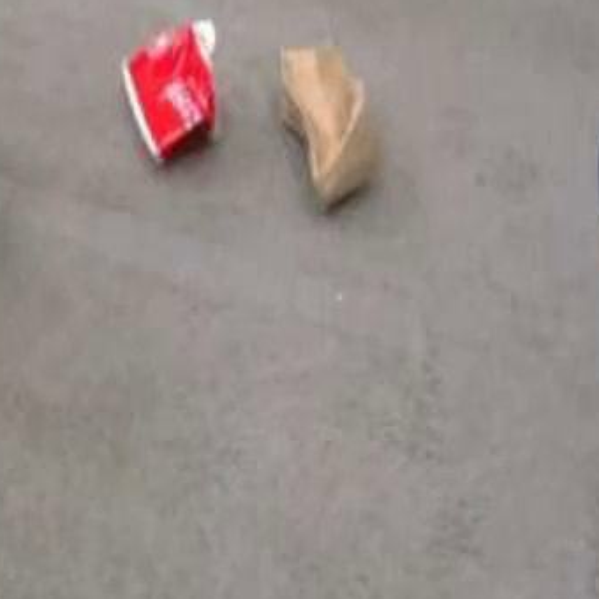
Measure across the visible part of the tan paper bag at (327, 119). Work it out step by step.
Actual size ≈ 6.8 cm
Edges: (298, 133), (364, 104)
Size in the image = √((364 − 298)² + (133 − 104)²) = 72 px
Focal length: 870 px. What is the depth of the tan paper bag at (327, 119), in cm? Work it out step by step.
Depth = focal length × actual size ÷ size in the image = 870 × 6.8 ÷ 72 = 82.2 cm
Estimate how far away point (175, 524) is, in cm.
54.7
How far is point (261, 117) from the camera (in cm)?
93.5
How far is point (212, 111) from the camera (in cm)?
84.3
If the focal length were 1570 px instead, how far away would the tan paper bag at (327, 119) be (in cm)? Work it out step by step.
Depth = focal length × actual size ÷ size in the image = 1570 × 6.8 ÷ 72 = 148.3 cm
